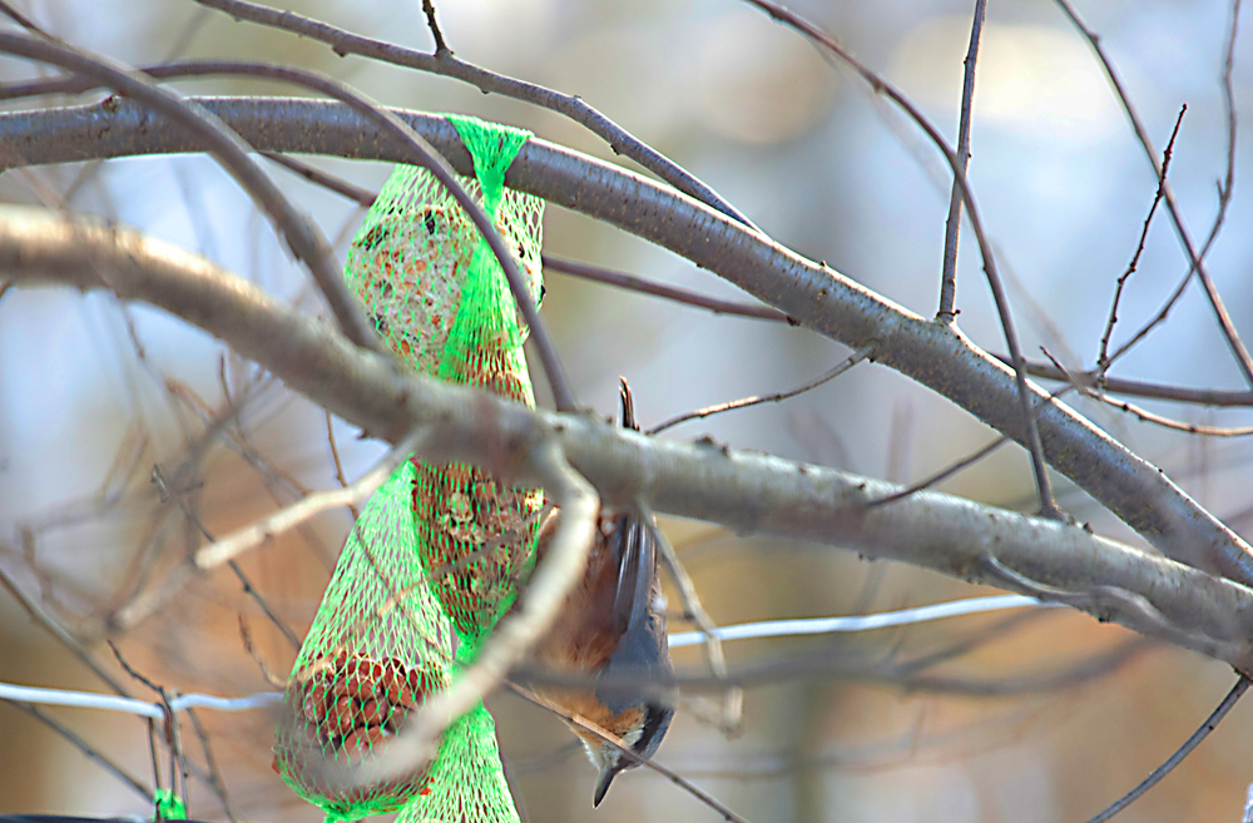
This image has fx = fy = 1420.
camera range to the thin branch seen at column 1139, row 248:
47.4 cm
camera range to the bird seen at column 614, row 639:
44.4 cm
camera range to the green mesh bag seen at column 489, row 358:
45.2 cm
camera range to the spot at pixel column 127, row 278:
28.8 cm
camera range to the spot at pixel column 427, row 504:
45.2 cm
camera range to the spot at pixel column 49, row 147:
43.1 cm
